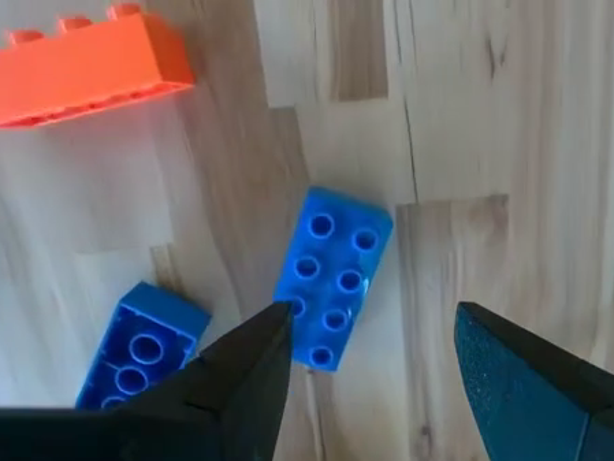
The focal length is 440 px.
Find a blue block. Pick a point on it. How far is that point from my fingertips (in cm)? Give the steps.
Where the fingertips would meet: at (381, 324), depth ~ 11.0 cm
Blue block: at (331, 277), depth ~ 16.0 cm
Ahead = object depth - fingertip depth = 16.0 - 11.0 = 5.0 cm
Right of the fingertips ~ -1.3 cm
Down from the fingertips ~ -0.8 cm
Distance = sqrt(ahead**2 + right**2 + down**2) = sqrt(5.0**2 + (-1.3)**2 + (-0.8)**2) = 5.2 cm
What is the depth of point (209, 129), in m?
0.164
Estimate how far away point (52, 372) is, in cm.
19.5
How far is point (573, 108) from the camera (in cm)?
16.3
